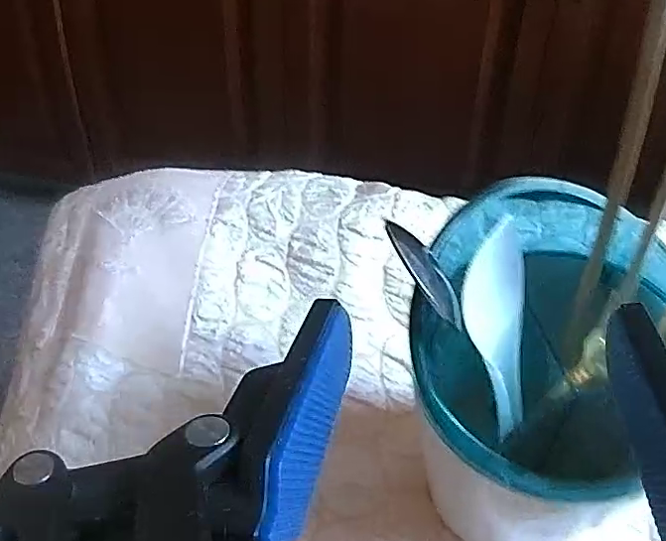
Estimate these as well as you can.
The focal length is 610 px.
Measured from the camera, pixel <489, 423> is 22.8 centimeters away.
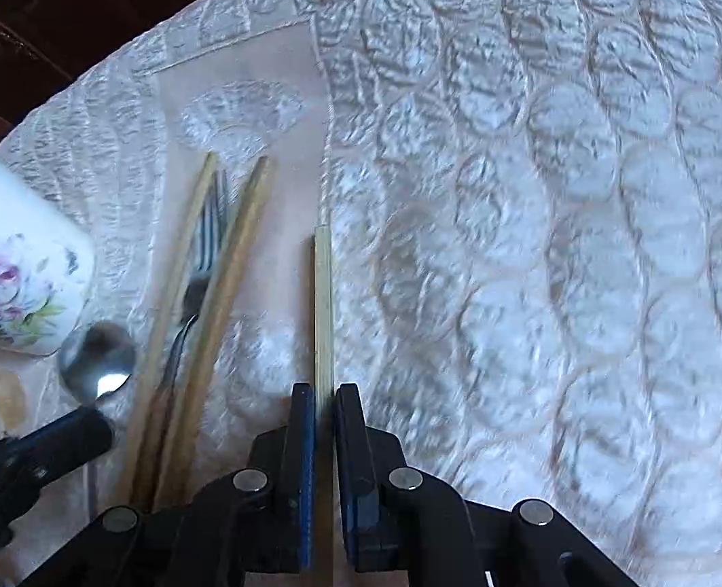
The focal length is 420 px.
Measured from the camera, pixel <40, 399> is 19.2 centimeters away.
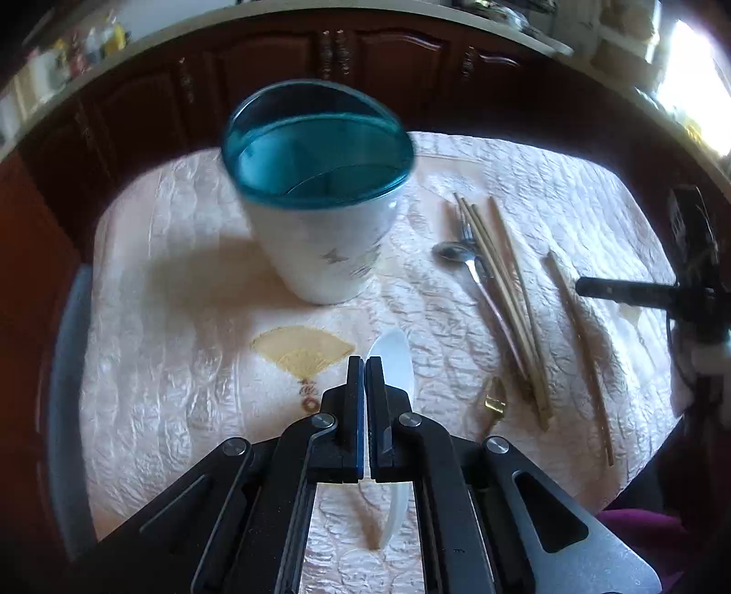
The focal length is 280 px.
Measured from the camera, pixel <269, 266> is 24.0 centimeters away.
